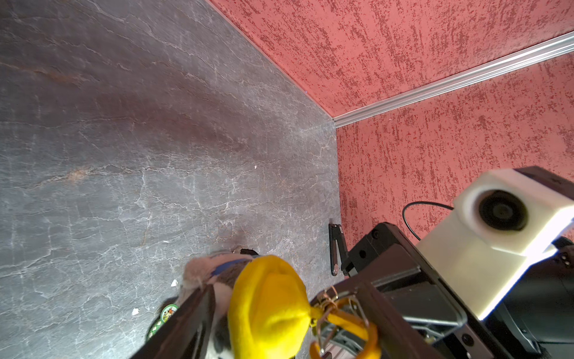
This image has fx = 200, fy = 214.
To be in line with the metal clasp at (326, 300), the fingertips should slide 0.02 m to the right.
